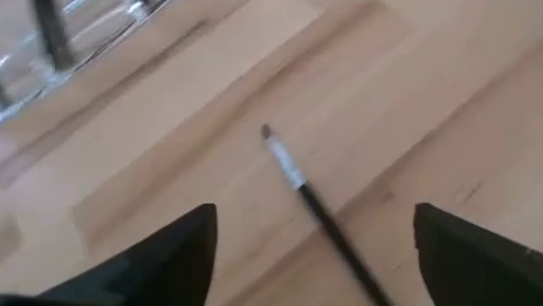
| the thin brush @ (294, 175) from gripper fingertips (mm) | 72 |
